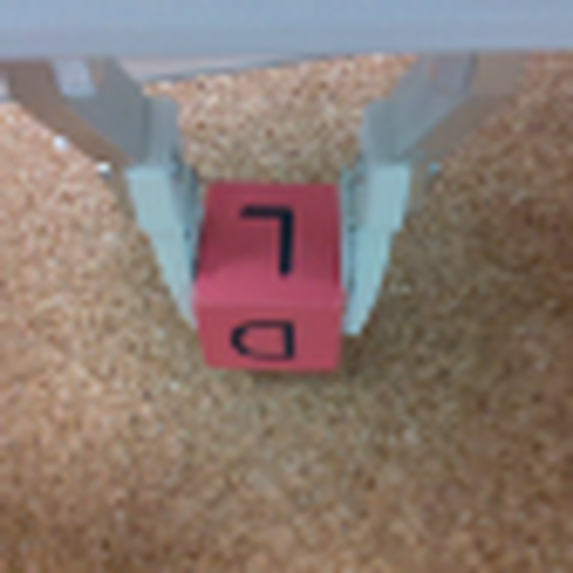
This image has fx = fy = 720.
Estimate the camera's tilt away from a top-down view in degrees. 26
